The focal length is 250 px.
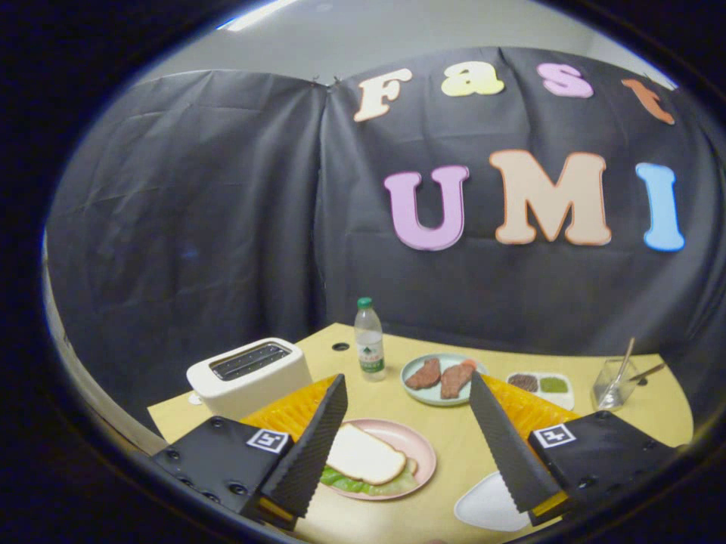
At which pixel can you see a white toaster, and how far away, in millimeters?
[250,374], 321 millimeters

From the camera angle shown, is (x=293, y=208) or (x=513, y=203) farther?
(x=293, y=208)

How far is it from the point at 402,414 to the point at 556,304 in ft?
1.72

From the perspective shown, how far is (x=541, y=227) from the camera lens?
20.47 inches

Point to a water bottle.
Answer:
(369, 340)

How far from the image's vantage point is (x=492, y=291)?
0.65m

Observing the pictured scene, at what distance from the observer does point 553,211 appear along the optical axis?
0.49m

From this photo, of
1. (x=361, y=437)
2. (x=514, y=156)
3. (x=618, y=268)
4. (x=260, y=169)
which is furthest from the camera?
(x=260, y=169)

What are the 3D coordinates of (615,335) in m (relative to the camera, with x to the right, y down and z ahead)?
(0.691, 0.201, 0.396)

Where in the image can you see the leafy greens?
(345,480)

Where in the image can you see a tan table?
(451, 445)

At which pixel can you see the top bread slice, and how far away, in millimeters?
[362,454], 272 millimeters

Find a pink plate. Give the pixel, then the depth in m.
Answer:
(417, 445), 0.291 m

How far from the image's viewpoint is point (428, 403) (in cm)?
40.6

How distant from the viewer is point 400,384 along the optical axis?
50.2cm

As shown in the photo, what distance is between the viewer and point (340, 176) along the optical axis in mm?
914

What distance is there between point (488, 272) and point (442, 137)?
51.1cm

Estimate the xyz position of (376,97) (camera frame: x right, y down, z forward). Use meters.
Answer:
(0.007, -0.808, 0.763)

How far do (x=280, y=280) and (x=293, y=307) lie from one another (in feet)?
0.43

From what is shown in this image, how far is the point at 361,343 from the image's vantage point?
0.52m

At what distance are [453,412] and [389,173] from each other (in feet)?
2.69

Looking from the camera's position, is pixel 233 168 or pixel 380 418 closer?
pixel 380 418

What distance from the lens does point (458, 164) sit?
2.082ft
